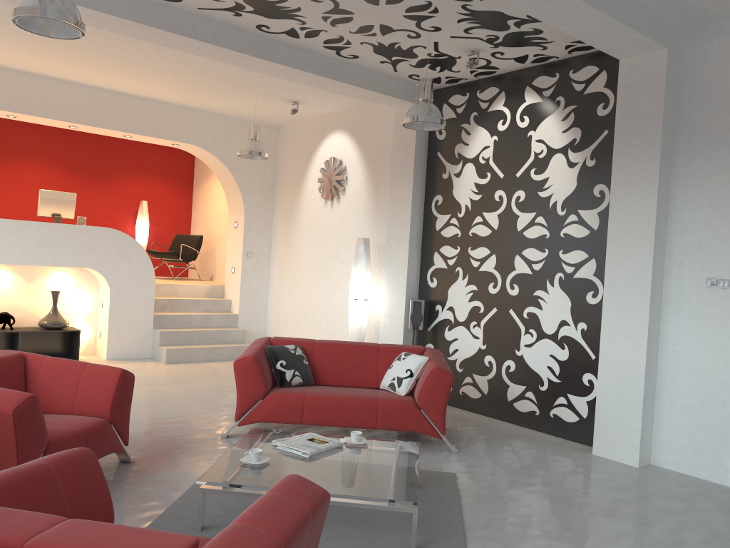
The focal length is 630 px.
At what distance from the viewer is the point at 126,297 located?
8.44 meters

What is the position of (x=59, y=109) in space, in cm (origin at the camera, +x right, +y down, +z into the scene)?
(-377, -203, 779)

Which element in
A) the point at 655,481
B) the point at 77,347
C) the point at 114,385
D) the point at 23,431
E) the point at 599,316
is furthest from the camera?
the point at 77,347

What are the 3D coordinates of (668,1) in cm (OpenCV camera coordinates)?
(219, -197, 456)

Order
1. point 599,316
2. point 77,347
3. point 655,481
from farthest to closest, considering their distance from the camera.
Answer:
1. point 77,347
2. point 599,316
3. point 655,481

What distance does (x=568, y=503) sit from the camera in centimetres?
413

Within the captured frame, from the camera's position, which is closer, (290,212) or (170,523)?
(170,523)

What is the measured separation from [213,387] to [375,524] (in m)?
3.85

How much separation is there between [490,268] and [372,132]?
2.61 m

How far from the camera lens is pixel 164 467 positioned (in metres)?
4.33

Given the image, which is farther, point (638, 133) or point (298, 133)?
point (298, 133)

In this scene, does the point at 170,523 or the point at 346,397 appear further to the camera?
the point at 346,397

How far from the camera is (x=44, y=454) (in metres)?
3.46

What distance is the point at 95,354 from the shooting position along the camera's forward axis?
865 cm

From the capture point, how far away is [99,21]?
5.13 meters

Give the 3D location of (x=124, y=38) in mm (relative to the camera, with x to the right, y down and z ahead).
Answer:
(-2329, -2273, 6118)

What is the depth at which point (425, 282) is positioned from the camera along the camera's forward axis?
7.19 metres

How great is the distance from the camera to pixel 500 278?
6.38 meters

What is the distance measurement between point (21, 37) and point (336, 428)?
4.91m

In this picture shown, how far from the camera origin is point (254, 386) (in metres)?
5.08

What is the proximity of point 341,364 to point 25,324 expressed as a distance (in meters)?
4.77

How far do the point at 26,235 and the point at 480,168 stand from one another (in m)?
5.43

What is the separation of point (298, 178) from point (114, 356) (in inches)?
140
